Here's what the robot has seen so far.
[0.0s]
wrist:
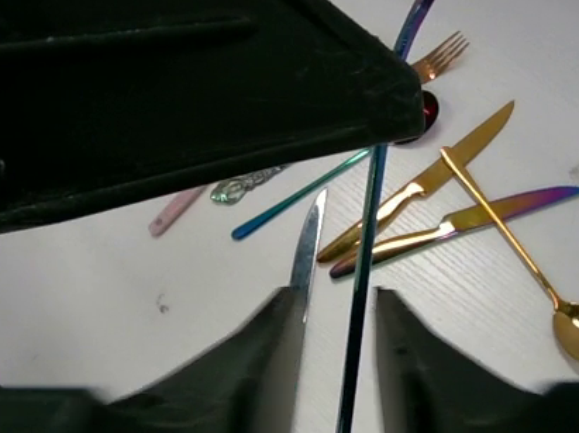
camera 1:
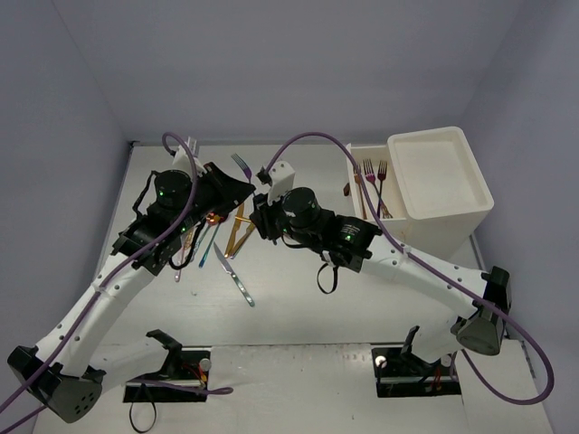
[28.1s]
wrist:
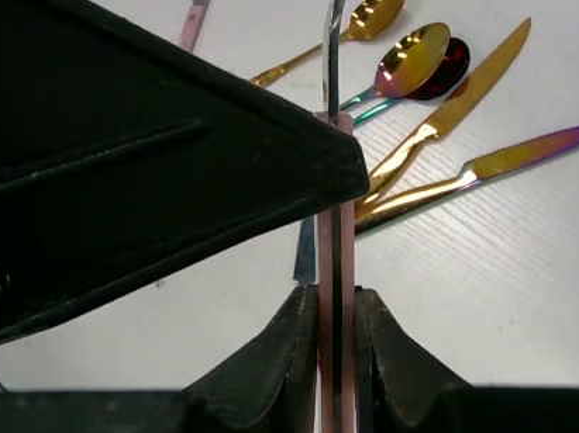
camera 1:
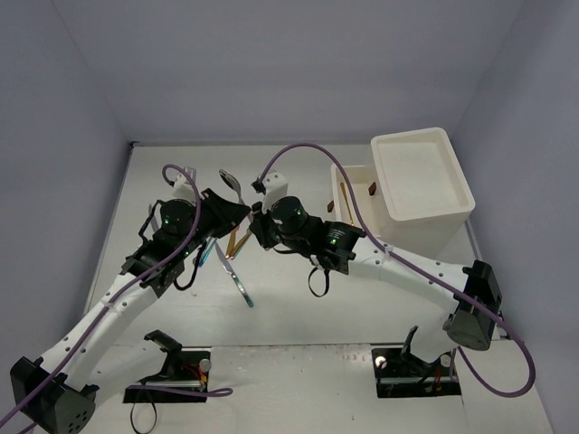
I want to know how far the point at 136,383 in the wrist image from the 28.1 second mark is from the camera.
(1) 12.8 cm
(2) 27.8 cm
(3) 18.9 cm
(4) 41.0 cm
4
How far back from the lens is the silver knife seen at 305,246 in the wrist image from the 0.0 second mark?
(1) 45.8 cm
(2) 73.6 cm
1
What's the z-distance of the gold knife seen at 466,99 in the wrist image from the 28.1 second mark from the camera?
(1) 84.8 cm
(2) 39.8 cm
2
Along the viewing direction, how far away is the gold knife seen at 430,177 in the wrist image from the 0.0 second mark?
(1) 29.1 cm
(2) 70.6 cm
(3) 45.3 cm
3
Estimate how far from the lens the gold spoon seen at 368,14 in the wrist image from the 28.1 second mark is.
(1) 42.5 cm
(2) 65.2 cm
1
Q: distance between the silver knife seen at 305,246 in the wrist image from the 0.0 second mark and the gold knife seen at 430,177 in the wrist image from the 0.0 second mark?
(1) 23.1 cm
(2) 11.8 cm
2
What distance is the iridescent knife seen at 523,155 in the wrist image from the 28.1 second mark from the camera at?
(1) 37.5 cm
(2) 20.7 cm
1
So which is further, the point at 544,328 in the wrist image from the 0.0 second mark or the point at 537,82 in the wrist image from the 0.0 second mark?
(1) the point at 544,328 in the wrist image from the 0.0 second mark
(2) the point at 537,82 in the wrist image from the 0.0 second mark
2
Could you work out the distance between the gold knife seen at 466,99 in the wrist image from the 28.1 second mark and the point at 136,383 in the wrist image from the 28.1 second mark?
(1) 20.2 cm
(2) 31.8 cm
2
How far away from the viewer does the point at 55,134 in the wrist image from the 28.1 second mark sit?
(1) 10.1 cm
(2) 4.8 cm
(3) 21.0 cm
1
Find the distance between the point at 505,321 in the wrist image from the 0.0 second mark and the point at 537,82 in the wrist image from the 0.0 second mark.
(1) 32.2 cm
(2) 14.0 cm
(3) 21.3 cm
3
